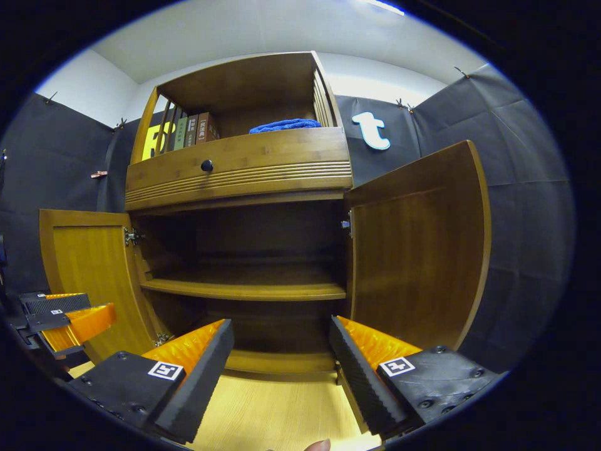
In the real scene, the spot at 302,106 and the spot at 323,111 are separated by 0.331 m, point to point.
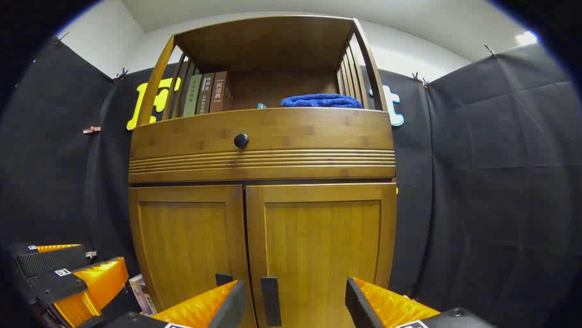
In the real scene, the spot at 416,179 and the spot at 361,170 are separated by 0.881 m, point to point.
